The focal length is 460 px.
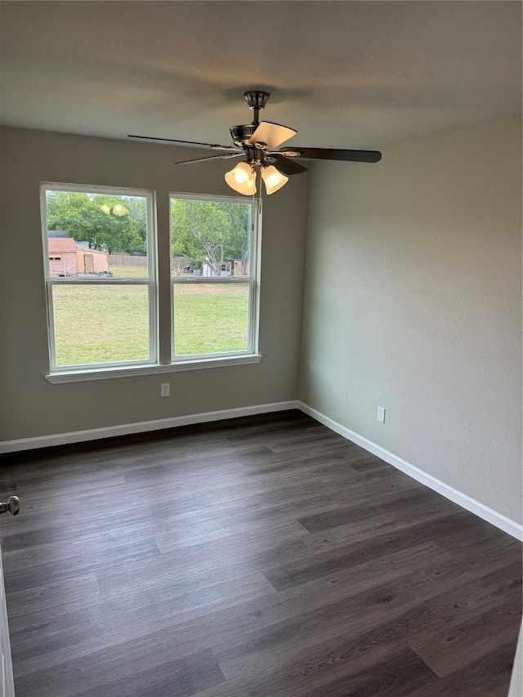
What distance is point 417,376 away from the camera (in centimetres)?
340

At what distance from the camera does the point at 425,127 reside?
9.69 ft

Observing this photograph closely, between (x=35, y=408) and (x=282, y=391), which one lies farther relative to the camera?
(x=282, y=391)

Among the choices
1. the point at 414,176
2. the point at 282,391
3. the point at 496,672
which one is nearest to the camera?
the point at 496,672

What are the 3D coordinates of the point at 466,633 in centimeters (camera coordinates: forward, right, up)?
(208, 92, -128)

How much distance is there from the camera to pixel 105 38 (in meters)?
1.77

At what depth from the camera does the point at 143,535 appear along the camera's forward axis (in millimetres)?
2717

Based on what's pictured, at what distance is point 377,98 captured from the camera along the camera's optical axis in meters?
2.38

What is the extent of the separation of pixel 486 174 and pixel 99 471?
3.32 m

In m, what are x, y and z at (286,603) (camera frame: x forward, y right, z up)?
(2.23, 0.12, -1.23)

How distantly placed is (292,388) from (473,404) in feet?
7.13

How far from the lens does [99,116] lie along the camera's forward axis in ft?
9.53

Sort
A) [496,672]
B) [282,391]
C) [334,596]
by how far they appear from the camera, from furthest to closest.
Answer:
[282,391], [334,596], [496,672]

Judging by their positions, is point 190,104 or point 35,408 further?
point 35,408

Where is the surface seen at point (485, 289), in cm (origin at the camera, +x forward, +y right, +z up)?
(288, 139, 37)

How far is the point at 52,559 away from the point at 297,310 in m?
3.08

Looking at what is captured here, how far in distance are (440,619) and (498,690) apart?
357 millimetres

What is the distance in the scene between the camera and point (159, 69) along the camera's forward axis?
2064 millimetres

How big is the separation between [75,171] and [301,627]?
3.42 m

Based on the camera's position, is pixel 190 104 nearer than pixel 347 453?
Yes

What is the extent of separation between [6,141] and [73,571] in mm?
2920

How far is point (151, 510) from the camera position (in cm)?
298

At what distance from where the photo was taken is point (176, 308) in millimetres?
4176
